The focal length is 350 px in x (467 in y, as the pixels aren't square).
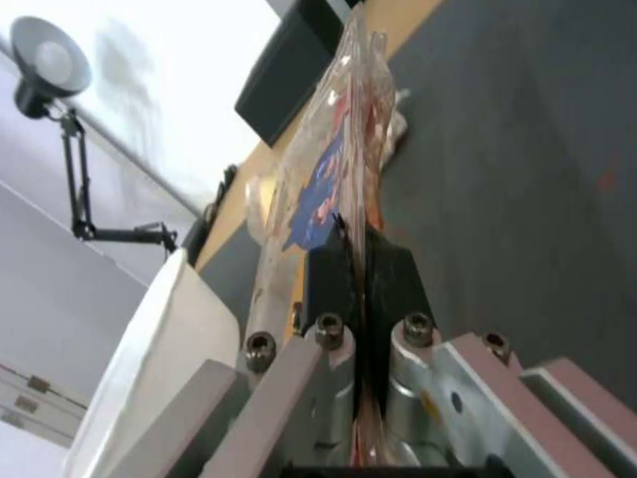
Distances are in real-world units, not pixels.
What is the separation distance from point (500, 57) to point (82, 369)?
121.0 centimetres

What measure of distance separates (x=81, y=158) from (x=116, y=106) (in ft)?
0.584

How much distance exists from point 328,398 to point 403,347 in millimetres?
21

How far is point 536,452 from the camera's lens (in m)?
0.056

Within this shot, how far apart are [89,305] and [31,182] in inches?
12.95

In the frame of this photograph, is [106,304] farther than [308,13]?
Yes

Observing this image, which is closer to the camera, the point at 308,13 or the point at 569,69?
the point at 569,69

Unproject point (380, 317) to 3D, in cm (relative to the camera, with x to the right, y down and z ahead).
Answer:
(1.8, 1.7, 9.9)

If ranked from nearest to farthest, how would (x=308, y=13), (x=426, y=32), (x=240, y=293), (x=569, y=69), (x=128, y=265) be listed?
(x=569, y=69) < (x=426, y=32) < (x=240, y=293) < (x=308, y=13) < (x=128, y=265)

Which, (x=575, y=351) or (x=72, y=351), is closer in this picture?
(x=575, y=351)

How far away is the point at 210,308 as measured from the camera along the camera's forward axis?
14.38 inches

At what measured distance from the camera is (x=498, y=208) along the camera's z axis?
20.7 cm

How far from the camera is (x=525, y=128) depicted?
0.216m

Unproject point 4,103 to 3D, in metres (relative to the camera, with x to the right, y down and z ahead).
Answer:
(-0.817, -0.264, 0.902)

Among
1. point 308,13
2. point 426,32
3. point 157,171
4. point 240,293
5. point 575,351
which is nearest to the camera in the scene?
point 575,351

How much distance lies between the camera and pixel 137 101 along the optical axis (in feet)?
2.855

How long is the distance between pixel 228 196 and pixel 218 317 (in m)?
0.522

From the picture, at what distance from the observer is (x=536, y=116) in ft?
0.700

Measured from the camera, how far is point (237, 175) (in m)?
0.897

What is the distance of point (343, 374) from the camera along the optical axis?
0.089 metres

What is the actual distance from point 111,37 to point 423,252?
84.5 centimetres

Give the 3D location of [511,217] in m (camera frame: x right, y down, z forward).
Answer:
(0.111, -0.009, 0.197)

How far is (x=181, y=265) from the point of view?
353 millimetres
